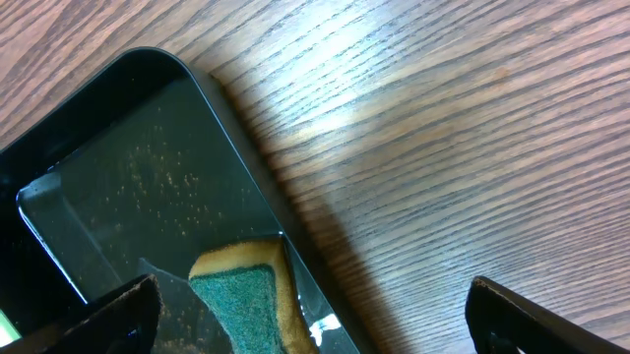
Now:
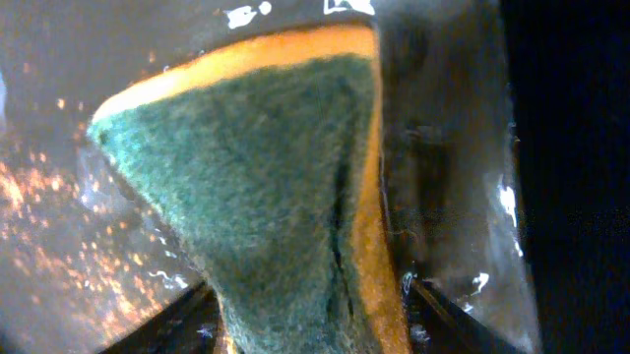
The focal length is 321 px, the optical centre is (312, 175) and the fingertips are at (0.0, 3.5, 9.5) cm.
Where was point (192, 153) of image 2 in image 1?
[220, 290]
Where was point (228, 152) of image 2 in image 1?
[230, 291]
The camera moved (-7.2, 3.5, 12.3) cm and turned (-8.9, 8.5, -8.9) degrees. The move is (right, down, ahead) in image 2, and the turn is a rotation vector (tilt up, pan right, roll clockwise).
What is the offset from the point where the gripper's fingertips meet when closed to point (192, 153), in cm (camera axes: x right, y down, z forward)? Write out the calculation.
Match in image 1: (220, 290)
Lens distortion: small
With the camera's turn undone = (220, 290) rotated by (8.9, -8.5, 8.9) degrees = (157, 222)
Parallax in y = 222 − 153 = 69 px
Pixels from centre = 222 − 175 = 47 px
Depth = (focal length × move down − pixels from centre × move ahead) / parallax = (321 × 3.5 − 47 × 12.3) / 69 = (1123.5 − 578.1) / 69 = 545.4 / 69 = 7.9 cm
Right of the camera = (x − centre x) × depth / focal length = (192 − 312) × 7.9 / 321 = -3.0 cm
Down from the camera = (y − centre y) × depth / focal length = (153 − 175) × 7.9 / 321 = -0.5 cm
From the fingertips = (right, down, depth) − fingertips = (-3.0, -0.5, 7.9) − (0.0, 3.5, 9.5) = (-3.0, -4.0, -1.6) cm
Between the fingers? no
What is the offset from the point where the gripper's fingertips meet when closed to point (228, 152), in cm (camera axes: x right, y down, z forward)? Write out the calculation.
Match in image 1: (230, 291)
Lens distortion: small
With the camera's turn undone = (230, 291) rotated by (8.9, -8.5, 8.9) degrees = (168, 224)
Parallax in y = 224 − 152 = 72 px
Pixels from centre = 224 − 175 = 49 px
Depth = (focal length × move down − pixels from centre × move ahead) / parallax = (321 × 3.5 − 49 × 12.3) / 72 = (1123.5 − 602.7) / 72 = 520.8 / 72 = 7.2 cm
Right of the camera = (x − centre x) × depth / focal length = (228 − 312) × 7.2 / 321 = -1.9 cm
Down from the camera = (y − centre y) × depth / focal length = (152 − 175) × 7.2 / 321 = -0.5 cm
From the fingertips = (right, down, depth) − fingertips = (-1.9, -0.5, 7.2) − (0.0, 3.5, 9.5) = (-1.9, -4.0, -2.3) cm
Between the fingers? no
